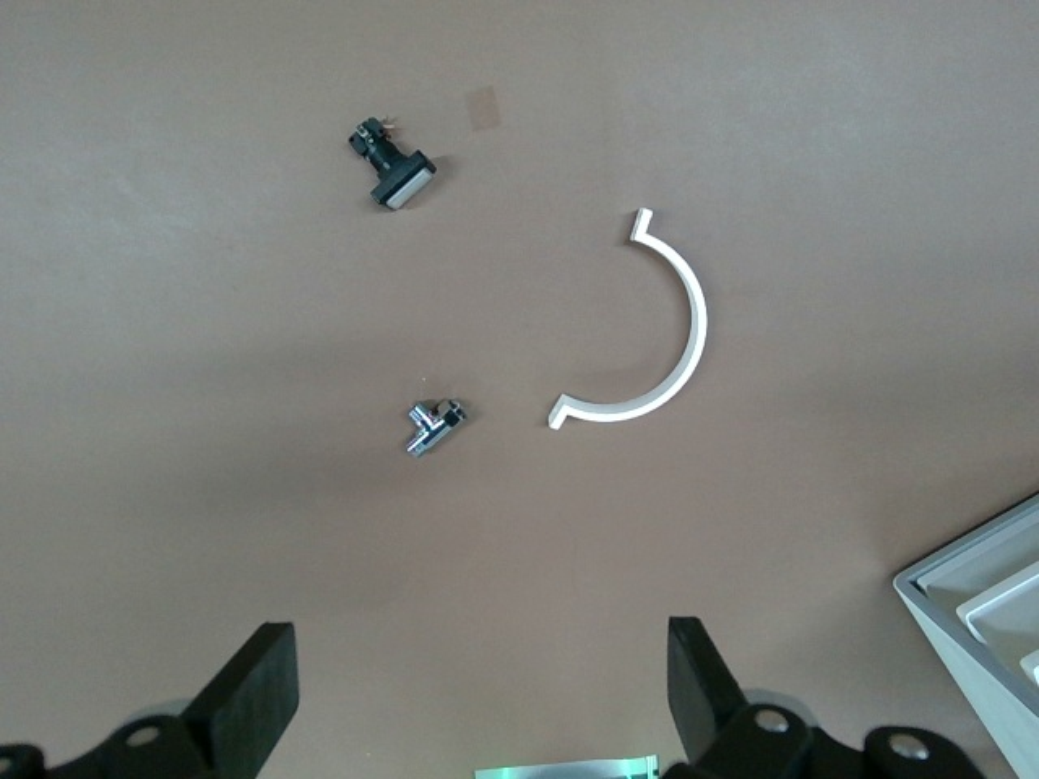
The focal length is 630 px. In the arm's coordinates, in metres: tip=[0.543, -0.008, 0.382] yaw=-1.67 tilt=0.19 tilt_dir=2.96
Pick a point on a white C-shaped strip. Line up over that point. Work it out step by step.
White C-shaped strip: pixel (569, 406)
Going straight down, the gripper lands at: (519, 344)
Gap right in the image ~ 0.041 m
Gap up in the image ~ -0.053 m
Image right, in the arm's axes = (cos(yaw), sin(yaw)) = (cos(-1.67), sin(-1.67)) = (-0.099, -0.995)
Image up, in the arm's axes = (-sin(yaw), cos(yaw)) = (0.995, -0.099)
Move = gap right * image right + gap up * image up = 0.041 * (-0.099, -0.995) + (-0.053) * (0.995, -0.099) = (-0.057, -0.036) m
Goal = tip + move = (0.543, -0.008) + (-0.057, -0.036) = (0.486, -0.044) m
Length of the move = sqrt((-0.057)**2 + (-0.036)**2) = 0.067 m
Lined up already (within 0.02 m)? 0.067 >= 0.02, so no
